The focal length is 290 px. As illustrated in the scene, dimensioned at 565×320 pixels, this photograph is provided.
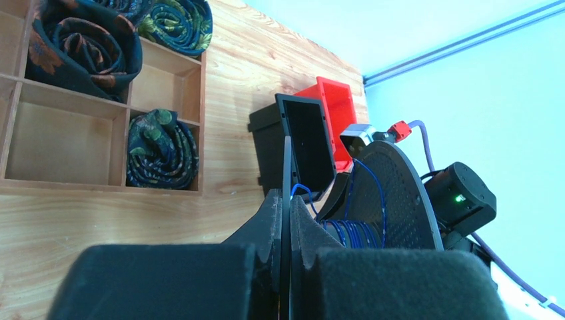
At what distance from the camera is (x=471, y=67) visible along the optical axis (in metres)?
0.755

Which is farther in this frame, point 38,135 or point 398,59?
point 398,59

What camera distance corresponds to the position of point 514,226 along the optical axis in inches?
27.03

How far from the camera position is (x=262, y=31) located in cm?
55.6

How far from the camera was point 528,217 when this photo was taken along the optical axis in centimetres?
66.9

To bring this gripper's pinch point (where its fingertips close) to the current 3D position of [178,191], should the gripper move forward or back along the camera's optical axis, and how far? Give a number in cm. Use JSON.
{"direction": "forward", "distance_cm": 16.8}

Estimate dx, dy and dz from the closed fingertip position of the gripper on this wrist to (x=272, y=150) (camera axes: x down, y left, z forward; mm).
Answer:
(-38, 23, 304)

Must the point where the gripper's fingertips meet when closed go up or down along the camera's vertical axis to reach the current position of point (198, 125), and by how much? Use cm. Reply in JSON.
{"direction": "up", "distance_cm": 6.5}

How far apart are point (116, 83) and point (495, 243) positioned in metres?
0.855

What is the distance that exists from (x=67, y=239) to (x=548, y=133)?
90.4 centimetres

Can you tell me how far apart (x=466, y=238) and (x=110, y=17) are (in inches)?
18.68

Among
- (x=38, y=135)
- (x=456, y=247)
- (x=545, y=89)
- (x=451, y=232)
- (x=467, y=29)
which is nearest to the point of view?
(x=38, y=135)

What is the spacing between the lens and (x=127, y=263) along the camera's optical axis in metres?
0.033

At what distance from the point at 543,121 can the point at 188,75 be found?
77.4cm

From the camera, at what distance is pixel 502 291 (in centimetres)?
33.1

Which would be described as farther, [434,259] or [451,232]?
[451,232]

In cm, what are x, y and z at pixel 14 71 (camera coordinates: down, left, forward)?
(-8.4, 25.3, 26.3)

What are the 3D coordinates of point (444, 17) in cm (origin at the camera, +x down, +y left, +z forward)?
(-33.7, -36.2, 65.8)

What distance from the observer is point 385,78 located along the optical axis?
900mm

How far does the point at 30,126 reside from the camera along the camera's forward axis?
26.6cm

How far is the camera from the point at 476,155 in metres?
0.742

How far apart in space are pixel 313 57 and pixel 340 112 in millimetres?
160

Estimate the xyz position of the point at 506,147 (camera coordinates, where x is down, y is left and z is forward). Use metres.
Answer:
(-0.038, -0.539, 0.702)

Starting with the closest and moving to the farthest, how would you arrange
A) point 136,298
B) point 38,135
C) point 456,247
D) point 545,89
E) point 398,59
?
point 136,298 < point 38,135 < point 456,247 < point 545,89 < point 398,59

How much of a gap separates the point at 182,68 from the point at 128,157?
0.497 feet

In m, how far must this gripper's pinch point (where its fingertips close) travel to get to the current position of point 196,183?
0.217

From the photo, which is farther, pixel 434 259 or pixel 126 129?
pixel 126 129
